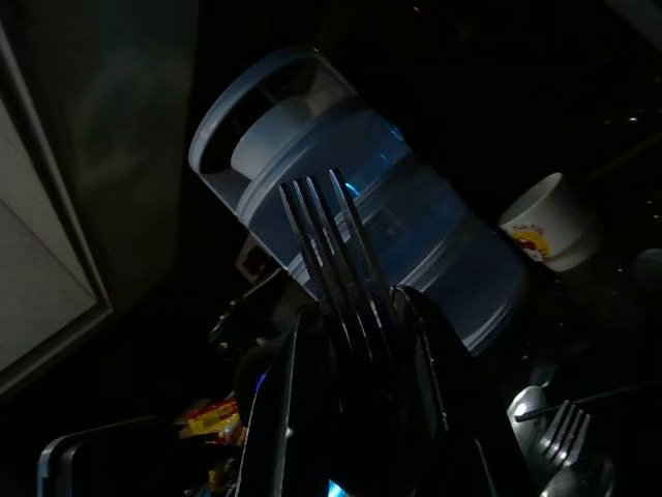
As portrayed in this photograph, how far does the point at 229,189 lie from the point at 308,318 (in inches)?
19.00

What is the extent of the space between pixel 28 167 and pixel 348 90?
1.654 ft

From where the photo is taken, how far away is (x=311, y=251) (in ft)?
0.35

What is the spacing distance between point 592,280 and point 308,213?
37.3cm

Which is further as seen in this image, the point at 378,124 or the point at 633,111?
the point at 378,124

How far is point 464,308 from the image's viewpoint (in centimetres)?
46.1

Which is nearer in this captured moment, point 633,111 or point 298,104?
point 633,111

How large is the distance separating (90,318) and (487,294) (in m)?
1.25

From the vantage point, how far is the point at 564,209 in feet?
1.38

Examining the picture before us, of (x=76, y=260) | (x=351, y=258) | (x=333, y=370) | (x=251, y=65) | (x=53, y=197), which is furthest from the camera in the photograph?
(x=76, y=260)

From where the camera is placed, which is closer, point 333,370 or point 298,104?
point 333,370

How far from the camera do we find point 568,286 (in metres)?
0.41

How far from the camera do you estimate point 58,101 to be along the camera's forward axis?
0.56 meters

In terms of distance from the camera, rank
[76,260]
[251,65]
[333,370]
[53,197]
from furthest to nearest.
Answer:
[76,260]
[53,197]
[251,65]
[333,370]

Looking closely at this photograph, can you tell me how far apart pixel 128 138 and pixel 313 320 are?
76.9 centimetres

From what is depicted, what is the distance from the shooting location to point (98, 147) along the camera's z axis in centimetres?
69.8

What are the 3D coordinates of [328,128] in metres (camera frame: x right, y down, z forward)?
(-0.002, -0.133, 0.499)

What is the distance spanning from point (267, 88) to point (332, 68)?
0.09 meters

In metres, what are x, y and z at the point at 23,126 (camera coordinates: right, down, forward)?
(-0.408, -0.151, 0.558)

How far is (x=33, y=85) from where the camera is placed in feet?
1.66

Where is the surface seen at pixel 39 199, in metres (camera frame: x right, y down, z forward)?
(-0.510, -0.072, 0.734)

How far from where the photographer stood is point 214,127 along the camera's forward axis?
19.36 inches

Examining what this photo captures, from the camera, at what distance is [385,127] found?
1.727 feet
